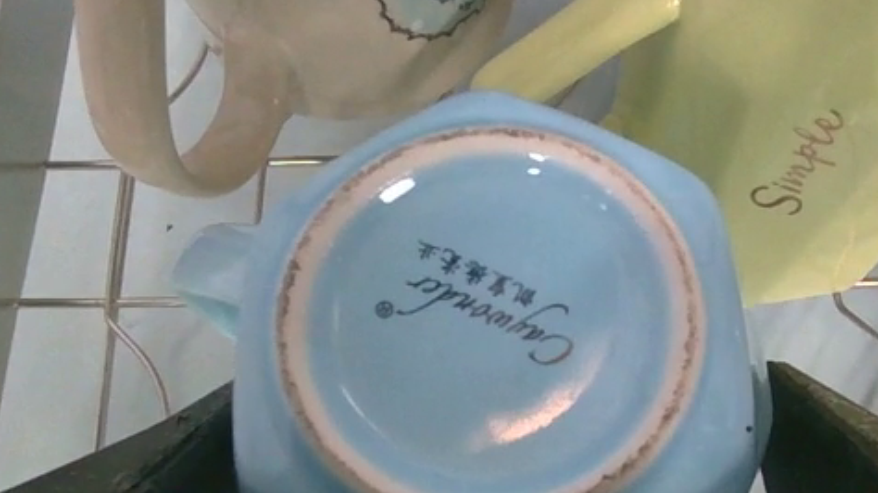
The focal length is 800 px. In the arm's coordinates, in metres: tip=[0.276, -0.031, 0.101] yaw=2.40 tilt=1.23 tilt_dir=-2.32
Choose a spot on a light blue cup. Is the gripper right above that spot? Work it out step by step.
Light blue cup: at (501, 399)
Spot straight below the gripper: (527, 376)
Offset right in the picture ~ -0.004 m
Offset up in the picture ~ -0.016 m
Picture right, in the arm's axes = (cos(yaw), sin(yaw)) = (cos(2.40), sin(2.40)) = (-0.737, 0.675)
Picture up, in the arm's axes = (-sin(yaw), cos(yaw)) = (-0.675, -0.737)
Move = offset right * picture right + offset up * picture up = -0.004 * (-0.737, 0.675) + (-0.016) * (-0.675, -0.737) = (0.014, 0.009) m
Target = tip + move = (0.276, -0.031) + (0.014, 0.009) = (0.290, -0.022) m
Length of the move = sqrt(0.014**2 + 0.009**2) = 0.017 m
Lined up (within 0.02 m)? 0.017 < 0.02, so yes
